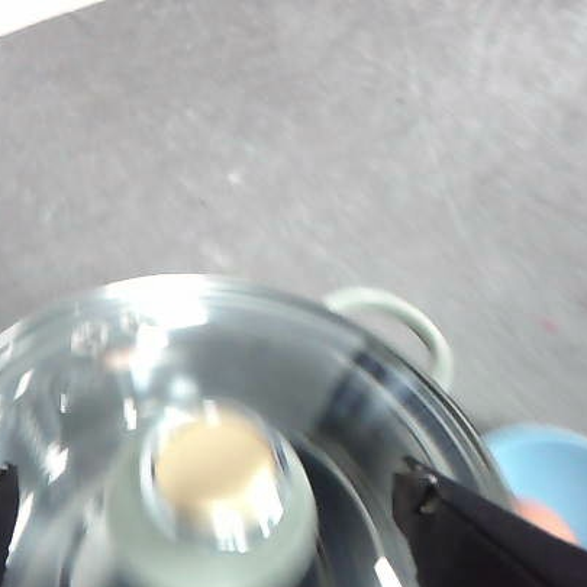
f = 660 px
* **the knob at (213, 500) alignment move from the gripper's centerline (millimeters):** right 1, down 40
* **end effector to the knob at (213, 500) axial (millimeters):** 54
